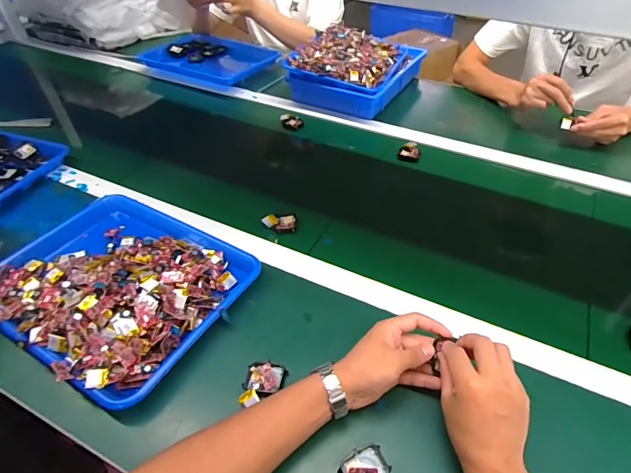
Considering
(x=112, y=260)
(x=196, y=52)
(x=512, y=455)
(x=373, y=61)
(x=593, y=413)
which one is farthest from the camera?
(x=196, y=52)

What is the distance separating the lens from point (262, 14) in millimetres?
1016

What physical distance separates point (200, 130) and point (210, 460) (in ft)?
4.619

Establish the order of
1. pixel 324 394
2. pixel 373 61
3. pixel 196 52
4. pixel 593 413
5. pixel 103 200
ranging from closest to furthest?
pixel 324 394, pixel 593 413, pixel 103 200, pixel 373 61, pixel 196 52

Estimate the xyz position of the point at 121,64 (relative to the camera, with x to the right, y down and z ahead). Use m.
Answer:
(-0.526, -0.471, 1.147)

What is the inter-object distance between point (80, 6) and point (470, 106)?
3.514ft

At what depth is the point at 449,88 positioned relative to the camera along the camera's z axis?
1025 millimetres

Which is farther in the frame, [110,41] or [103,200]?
[110,41]

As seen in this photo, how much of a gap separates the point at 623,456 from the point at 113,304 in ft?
2.009

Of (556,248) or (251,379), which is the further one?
(556,248)

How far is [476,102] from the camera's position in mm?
971

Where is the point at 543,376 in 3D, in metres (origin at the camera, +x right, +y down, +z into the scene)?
(0.292, 0.180, 0.479)

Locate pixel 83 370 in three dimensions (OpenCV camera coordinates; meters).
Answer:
(-0.257, 0.150, 0.472)

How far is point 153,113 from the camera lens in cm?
143.4

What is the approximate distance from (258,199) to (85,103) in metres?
0.701

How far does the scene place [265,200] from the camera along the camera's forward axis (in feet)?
3.634

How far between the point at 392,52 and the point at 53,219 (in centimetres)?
82.3

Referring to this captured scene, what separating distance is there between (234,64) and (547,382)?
1.128 meters

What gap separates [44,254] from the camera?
0.630 meters

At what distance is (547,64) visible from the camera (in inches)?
37.78

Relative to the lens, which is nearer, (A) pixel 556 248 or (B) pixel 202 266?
(B) pixel 202 266

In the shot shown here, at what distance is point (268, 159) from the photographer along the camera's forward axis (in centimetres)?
135.0

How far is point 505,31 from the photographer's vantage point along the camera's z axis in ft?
3.066
